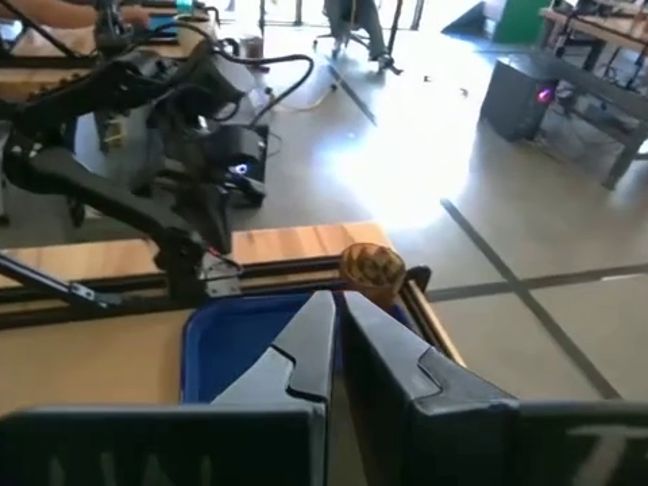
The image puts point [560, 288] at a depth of two hundred twenty-seven centimetres.
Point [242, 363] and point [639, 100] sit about three hundred fifty-seven centimetres from each other.
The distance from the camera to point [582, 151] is three hundred sixty-two centimetres.
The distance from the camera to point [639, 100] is three hundred eleven centimetres.
